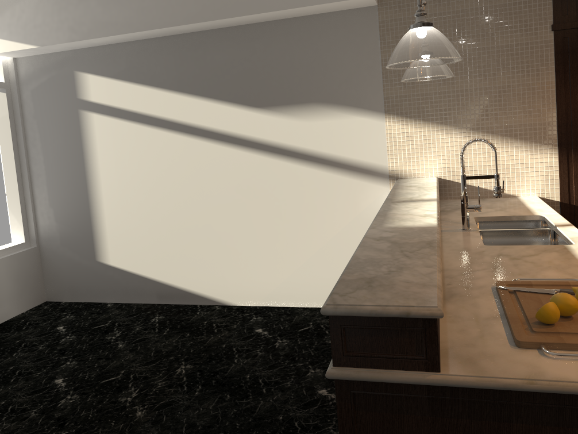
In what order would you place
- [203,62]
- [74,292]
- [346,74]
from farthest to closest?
[74,292]
[203,62]
[346,74]

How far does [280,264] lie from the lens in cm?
454

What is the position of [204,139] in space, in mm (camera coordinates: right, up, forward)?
(-763, 697, 4520)

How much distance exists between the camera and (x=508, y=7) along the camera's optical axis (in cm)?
364

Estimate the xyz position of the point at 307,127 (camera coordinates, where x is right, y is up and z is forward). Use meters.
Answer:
(0.16, 0.76, 4.24)

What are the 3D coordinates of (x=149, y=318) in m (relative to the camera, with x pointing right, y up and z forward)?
(-1.24, -0.90, 4.60)

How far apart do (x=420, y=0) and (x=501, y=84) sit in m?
2.00

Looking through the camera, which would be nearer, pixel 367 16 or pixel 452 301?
pixel 452 301

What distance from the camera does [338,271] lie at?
4409mm

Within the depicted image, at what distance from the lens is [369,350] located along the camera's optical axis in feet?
4.75

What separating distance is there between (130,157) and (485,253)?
3.44 metres

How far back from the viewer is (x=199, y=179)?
15.1ft

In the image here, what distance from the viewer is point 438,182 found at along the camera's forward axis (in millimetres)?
3771

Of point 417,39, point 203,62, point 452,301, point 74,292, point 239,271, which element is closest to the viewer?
point 452,301

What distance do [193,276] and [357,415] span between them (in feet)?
11.4

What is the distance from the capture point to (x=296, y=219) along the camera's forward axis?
14.5 feet

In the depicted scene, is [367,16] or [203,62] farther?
[203,62]

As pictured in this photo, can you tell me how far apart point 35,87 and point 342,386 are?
467 centimetres

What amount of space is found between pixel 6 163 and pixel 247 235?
2600 mm

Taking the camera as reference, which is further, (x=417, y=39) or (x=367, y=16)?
(x=367, y=16)

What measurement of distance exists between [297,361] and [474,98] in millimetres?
2348

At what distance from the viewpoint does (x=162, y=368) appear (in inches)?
143

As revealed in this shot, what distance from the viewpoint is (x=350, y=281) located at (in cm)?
161
